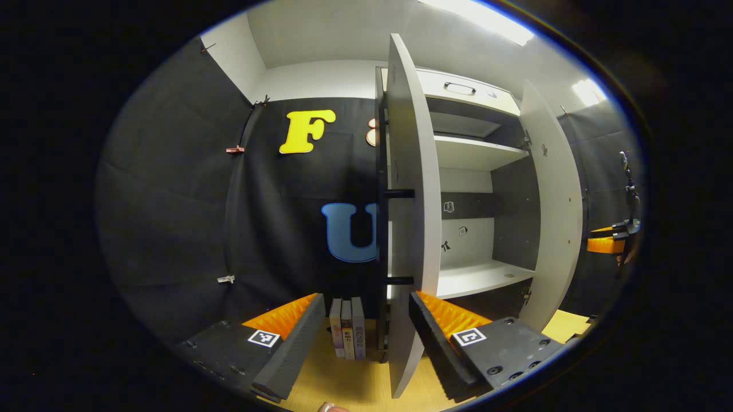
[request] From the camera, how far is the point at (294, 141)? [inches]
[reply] 32.5 inches.
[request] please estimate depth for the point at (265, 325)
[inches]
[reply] 3.1 inches.
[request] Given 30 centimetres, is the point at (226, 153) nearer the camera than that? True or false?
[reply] False.
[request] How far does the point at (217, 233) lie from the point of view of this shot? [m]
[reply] 0.600 metres.
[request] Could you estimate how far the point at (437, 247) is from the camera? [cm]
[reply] 13.6 centimetres.
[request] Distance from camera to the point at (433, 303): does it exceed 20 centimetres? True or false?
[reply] False.
